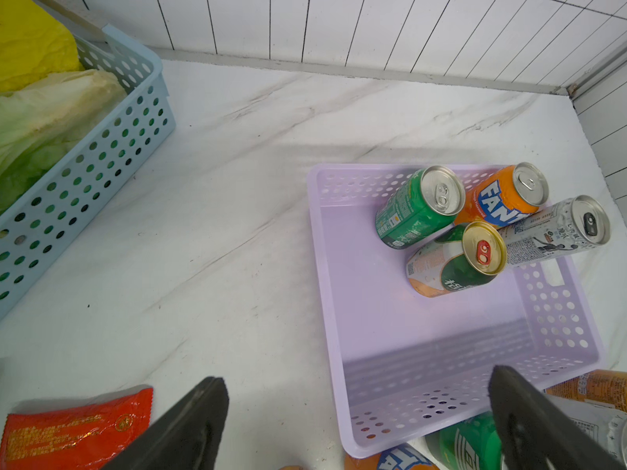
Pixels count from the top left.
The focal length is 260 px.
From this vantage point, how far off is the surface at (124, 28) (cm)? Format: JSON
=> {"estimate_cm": 37}
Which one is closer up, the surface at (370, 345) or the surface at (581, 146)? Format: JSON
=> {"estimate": "surface at (370, 345)"}
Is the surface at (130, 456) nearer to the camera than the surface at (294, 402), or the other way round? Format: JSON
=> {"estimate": "surface at (130, 456)"}
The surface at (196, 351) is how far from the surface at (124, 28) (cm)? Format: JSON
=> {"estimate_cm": 39}
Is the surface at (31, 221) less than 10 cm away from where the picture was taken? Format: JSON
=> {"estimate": false}
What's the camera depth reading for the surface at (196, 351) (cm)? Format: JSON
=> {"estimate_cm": 29}
